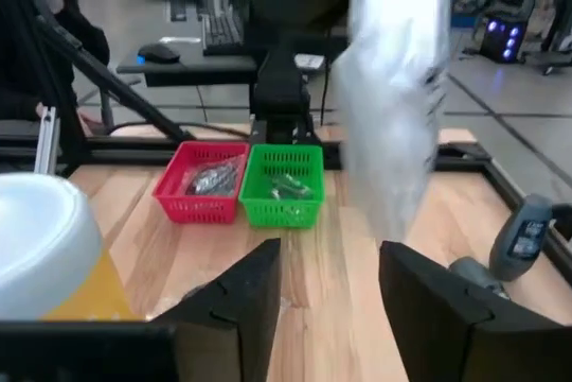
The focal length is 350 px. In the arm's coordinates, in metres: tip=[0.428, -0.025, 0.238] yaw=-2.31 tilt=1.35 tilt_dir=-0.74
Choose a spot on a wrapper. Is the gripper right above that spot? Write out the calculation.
Wrapper: pixel (390, 65)
Where the gripper would land: below the image
Gap right in the image: about 0.016 m
Gap up in the image: about 0.031 m
Image right, in the arm's axes = (cos(yaw), sin(yaw)) = (cos(-2.31), sin(-2.31)) = (-0.674, -0.739)
Image up, in the arm's axes = (-sin(yaw), cos(yaw)) = (0.739, -0.674)
Move = gap right * image right + gap up * image up = 0.016 * (-0.674, -0.739) + 0.031 * (0.739, -0.674) = (0.012, -0.033) m
New position = tip + move = (0.428, -0.025) + (0.012, -0.033) = (0.440, -0.058) m
Distance to move = sqrt(0.012^2 + (-0.033)^2) = 0.035 m
Lined up (within 0.02 m)? 0.035 >= 0.02, so no
